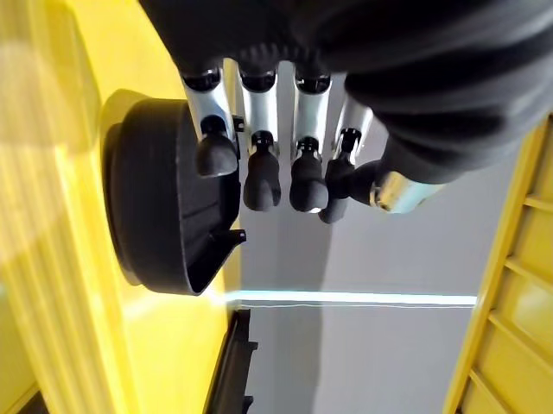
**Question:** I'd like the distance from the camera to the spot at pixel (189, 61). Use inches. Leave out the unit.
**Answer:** 3.2

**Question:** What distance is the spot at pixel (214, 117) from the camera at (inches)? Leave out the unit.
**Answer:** 4.7

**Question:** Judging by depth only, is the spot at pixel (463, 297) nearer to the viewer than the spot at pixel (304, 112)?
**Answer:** No

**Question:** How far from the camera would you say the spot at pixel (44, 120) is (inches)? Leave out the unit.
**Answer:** 4.6

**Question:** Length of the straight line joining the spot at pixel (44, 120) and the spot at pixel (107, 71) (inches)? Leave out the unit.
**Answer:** 2.3

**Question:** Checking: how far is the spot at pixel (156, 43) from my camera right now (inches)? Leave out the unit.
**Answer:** 8.6

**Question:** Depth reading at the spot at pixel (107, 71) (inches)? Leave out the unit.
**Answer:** 6.2

